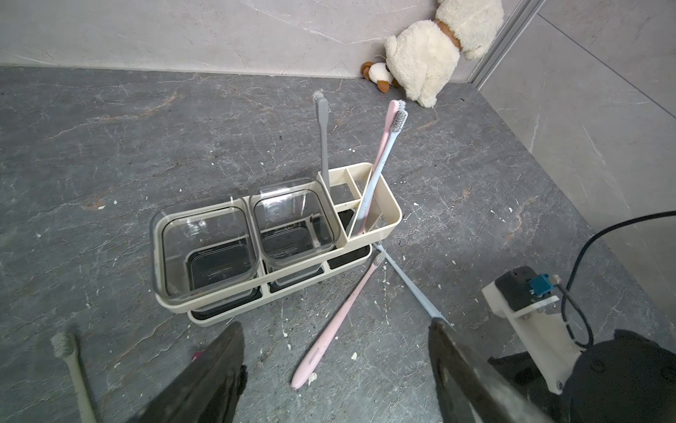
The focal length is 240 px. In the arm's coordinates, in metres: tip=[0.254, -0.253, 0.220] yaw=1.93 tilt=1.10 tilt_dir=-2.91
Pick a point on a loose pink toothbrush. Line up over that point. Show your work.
Loose pink toothbrush: pixel (329, 329)
Where the gripper would land: (293, 366)
Offset right in the picture ≈ 0.039 m
Offset up in the picture ≈ 0.035 m
Picture right, in the arm's axes = (cos(yaw), sin(yaw)) = (cos(1.93), sin(1.93)) = (-0.352, 0.936)
Picture up, in the arm's axes = (-sin(yaw), cos(yaw)) = (-0.936, -0.352)
Move = offset right · picture right + offset up · picture up = 0.039 · (-0.352, 0.936) + 0.035 · (-0.936, -0.352) = (-0.046, 0.024) m
New position = tip + move = (0.254, -0.253) + (-0.046, 0.024) = (0.208, -0.229) m
Distance to move = √((-0.046)² + 0.024²) = 0.052 m
Already lined up (within 0.02 m)? 0.052 ≥ 0.02, so no
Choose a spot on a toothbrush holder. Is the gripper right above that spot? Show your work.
Toothbrush holder: pixel (393, 214)
Where the gripper would land: (293, 366)
Offset right in the picture ≈ 0.090 m
Offset up in the picture ≈ 0.132 m
Picture right, in the arm's axes = (cos(yaw), sin(yaw)) = (cos(1.93), sin(1.93)) = (-0.352, 0.936)
Picture up, in the arm's axes = (-sin(yaw), cos(yaw)) = (-0.936, -0.352)
Move = offset right · picture right + offset up · picture up = 0.090 · (-0.352, 0.936) + 0.132 · (-0.936, -0.352) = (-0.155, 0.038) m
New position = tip + move = (0.254, -0.253) + (-0.155, 0.038) = (0.099, -0.215) m
Distance to move = √((-0.155)² + 0.038²) = 0.160 m
Lined up (within 0.02 m)? 0.160 ≥ 0.02, so no
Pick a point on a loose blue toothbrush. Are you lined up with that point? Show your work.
Loose blue toothbrush: pixel (418, 293)
Where the gripper would land: (293, 366)
Offset right in the picture ≈ 0.166 m
Offset up in the picture ≈ 0.082 m
Picture right, in the arm's axes = (cos(yaw), sin(yaw)) = (cos(1.93), sin(1.93)) = (-0.352, 0.936)
Picture up, in the arm's axes = (-sin(yaw), cos(yaw)) = (-0.936, -0.352)
Move = offset right · picture right + offset up · picture up = 0.166 · (-0.352, 0.936) + 0.082 · (-0.936, -0.352) = (-0.135, 0.127) m
New position = tip + move = (0.254, -0.253) + (-0.135, 0.127) = (0.119, -0.126) m
Distance to move = √((-0.135)² + 0.127²) = 0.185 m
Lined up (within 0.02 m)? 0.185 ≥ 0.02, so no
